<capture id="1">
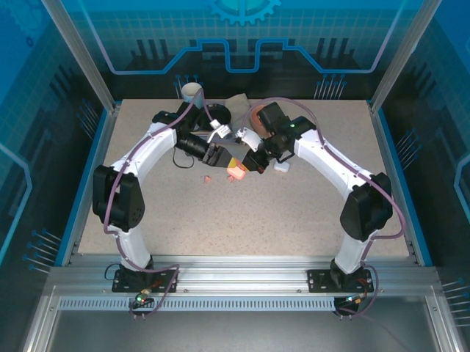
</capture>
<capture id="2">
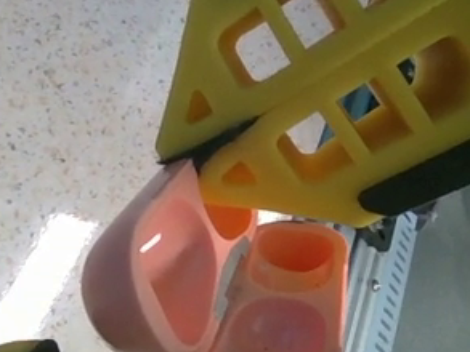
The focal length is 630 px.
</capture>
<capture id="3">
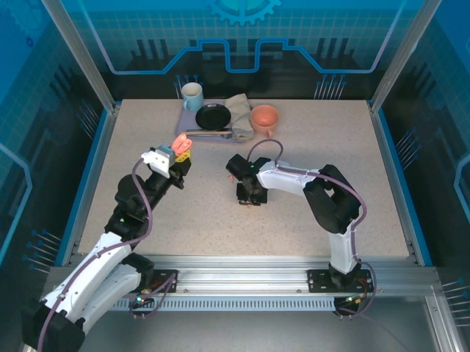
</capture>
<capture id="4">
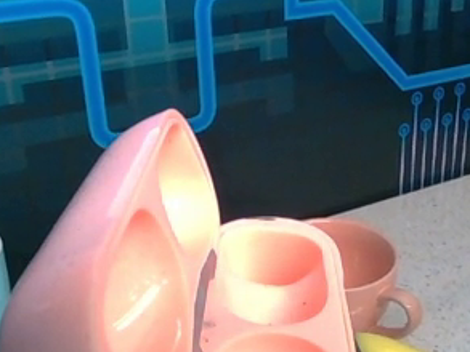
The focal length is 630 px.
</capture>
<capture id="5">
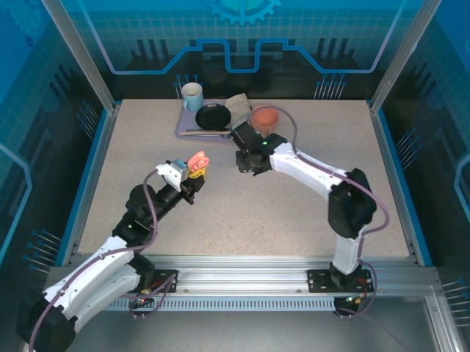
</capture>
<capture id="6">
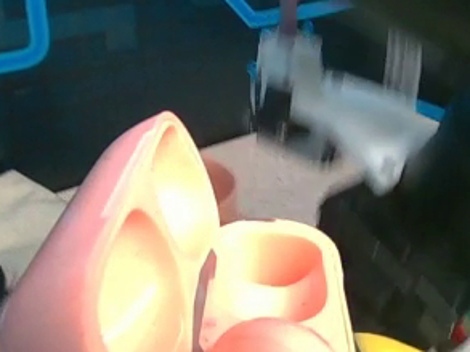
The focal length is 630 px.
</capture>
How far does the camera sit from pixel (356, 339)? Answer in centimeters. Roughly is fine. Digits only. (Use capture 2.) 49
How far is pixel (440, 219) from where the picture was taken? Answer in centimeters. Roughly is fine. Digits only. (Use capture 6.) 21
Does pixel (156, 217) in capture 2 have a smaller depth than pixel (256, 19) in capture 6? yes
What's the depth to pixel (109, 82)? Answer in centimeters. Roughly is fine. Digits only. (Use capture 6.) 67
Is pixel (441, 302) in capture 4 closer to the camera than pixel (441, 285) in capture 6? no
